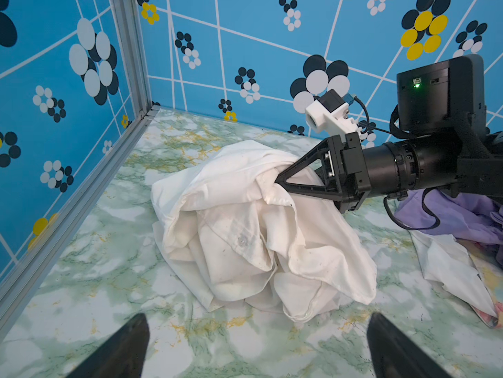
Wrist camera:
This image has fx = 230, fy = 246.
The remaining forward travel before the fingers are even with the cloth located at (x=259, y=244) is 15.1 centimeters.
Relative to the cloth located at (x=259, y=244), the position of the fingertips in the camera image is lower.
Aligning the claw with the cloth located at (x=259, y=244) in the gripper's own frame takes 0.8 centimeters right and 8.0 centimeters down.
